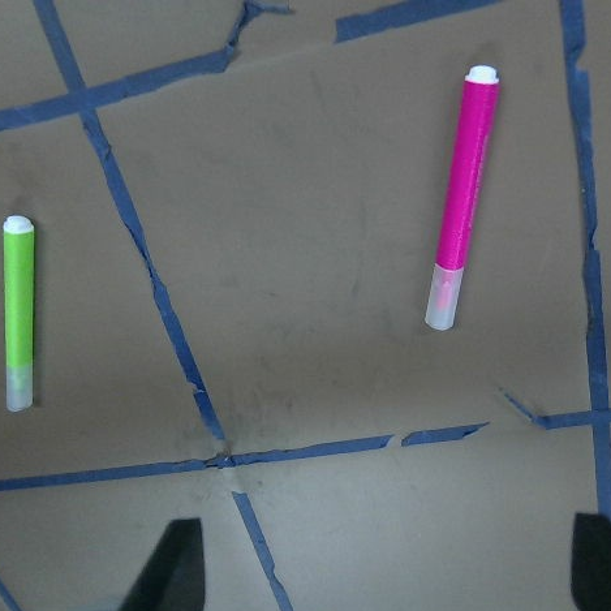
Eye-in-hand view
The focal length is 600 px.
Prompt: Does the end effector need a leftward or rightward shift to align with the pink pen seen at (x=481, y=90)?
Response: Right

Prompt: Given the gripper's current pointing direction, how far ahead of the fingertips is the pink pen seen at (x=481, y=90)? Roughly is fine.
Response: Roughly 0.13 m

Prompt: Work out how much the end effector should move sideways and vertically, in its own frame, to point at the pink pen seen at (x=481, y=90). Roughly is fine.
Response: 0.05 m to the right, 0.15 m up

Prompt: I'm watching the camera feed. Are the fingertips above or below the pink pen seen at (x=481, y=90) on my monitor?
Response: Below

